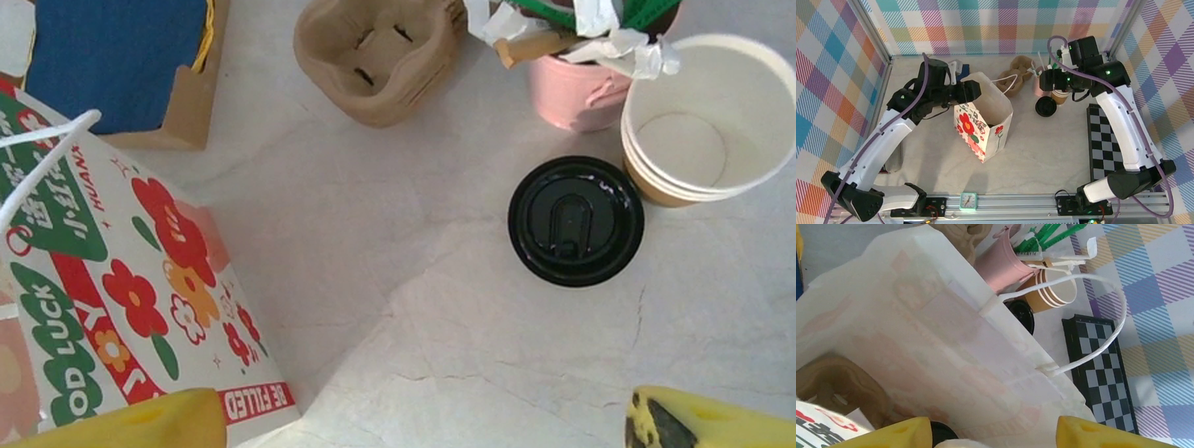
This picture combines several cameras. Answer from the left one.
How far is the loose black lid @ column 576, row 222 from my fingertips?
About 29.9 centimeters

